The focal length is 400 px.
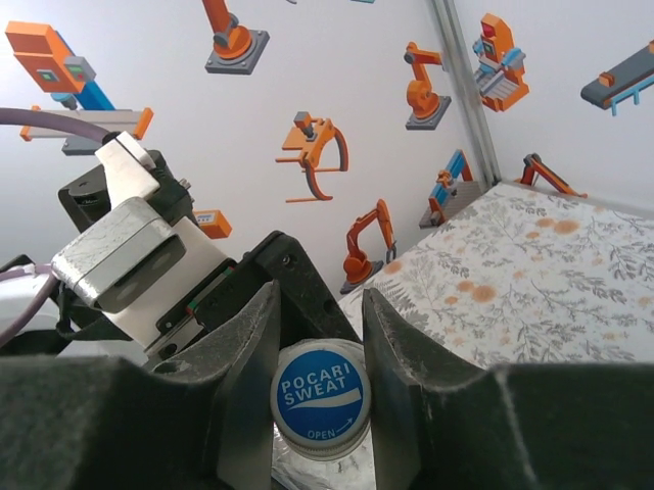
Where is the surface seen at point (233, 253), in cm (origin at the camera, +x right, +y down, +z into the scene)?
(-18.9, 2.0, 79.6)

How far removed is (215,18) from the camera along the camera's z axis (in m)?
0.652

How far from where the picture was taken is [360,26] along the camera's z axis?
75.2 cm

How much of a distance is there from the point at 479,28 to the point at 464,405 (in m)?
0.888

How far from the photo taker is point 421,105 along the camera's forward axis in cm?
86.2

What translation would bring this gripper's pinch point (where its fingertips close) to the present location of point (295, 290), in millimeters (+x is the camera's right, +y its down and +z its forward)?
(-15, 4, 51)

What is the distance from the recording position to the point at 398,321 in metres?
0.107

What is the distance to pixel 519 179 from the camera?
926 mm

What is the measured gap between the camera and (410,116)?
2.817ft

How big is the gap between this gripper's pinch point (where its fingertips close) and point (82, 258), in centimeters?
9.2

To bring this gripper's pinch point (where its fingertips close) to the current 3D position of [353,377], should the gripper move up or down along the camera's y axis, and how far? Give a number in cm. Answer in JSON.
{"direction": "down", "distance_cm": 1.8}

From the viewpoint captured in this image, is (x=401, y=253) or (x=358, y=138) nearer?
(x=358, y=138)

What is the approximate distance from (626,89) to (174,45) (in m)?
0.709

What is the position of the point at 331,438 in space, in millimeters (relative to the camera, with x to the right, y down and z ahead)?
(1, 52, 106)

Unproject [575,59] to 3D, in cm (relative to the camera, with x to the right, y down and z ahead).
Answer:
(40.1, -29.9, 64.7)

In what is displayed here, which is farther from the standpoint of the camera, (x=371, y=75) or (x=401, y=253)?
(x=401, y=253)

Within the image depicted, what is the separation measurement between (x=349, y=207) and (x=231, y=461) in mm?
809

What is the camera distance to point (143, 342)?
7.49 inches

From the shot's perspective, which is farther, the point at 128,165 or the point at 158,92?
the point at 158,92

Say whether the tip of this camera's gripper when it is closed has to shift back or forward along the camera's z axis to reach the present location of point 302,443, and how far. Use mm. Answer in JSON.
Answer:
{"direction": "back", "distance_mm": 44}

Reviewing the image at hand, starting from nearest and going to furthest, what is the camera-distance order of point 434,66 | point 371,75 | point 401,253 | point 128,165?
1. point 128,165
2. point 371,75
3. point 434,66
4. point 401,253

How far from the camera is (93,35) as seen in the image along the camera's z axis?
598mm

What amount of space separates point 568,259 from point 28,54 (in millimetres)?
889

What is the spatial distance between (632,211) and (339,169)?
1.742 feet

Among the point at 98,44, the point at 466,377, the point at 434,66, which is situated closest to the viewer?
the point at 466,377

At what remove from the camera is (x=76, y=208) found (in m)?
0.248

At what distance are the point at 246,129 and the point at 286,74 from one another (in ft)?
0.405
